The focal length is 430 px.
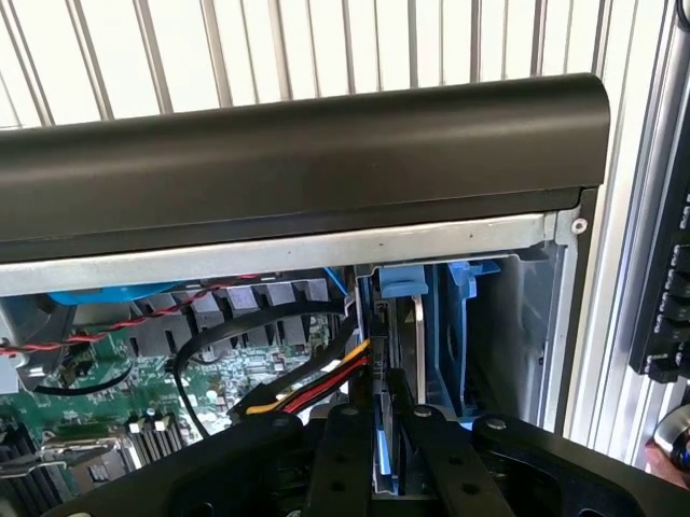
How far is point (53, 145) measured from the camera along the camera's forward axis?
0.122 metres

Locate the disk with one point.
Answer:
(380, 436)

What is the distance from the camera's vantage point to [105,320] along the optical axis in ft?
1.058

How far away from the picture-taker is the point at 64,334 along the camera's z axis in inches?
6.98

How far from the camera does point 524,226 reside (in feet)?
0.427

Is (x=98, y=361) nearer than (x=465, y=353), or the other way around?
(x=465, y=353)

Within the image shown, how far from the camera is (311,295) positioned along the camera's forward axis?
0.216 meters

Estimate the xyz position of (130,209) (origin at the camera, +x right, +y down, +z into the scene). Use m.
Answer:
(-0.063, -0.016, 0.124)

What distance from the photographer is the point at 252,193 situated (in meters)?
0.123

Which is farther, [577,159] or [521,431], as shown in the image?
[577,159]

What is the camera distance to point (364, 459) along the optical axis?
84mm

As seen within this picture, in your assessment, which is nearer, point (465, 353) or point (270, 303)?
point (465, 353)

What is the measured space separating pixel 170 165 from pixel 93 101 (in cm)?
20.0

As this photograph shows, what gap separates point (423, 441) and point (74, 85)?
0.297m

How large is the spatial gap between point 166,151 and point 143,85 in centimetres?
18.3

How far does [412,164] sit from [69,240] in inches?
4.19

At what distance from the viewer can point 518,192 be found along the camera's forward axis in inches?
4.89

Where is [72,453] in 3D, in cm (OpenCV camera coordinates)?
(-23.0, 16.1, 35.4)
